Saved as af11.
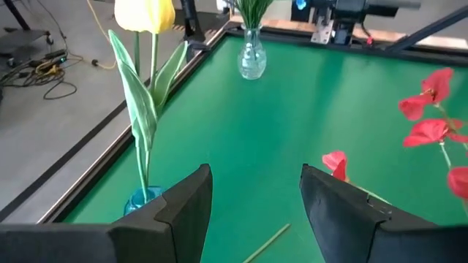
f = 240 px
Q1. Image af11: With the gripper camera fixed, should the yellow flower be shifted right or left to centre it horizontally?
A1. right

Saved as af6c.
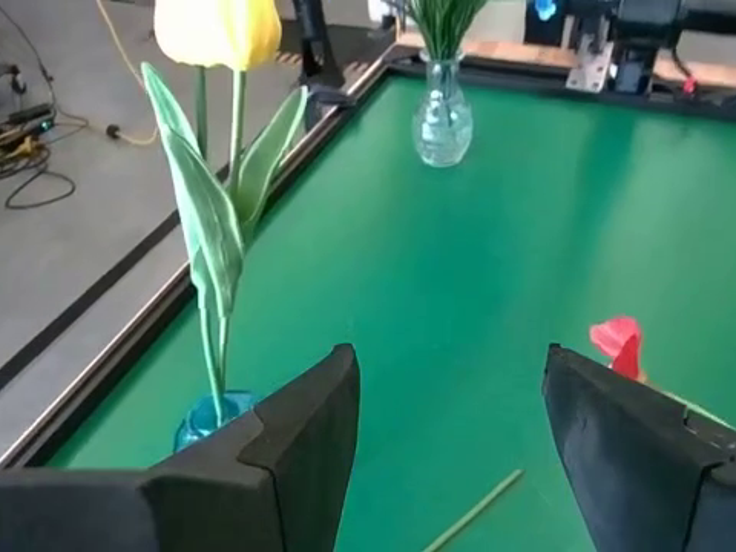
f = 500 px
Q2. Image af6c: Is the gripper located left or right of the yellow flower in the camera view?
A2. right

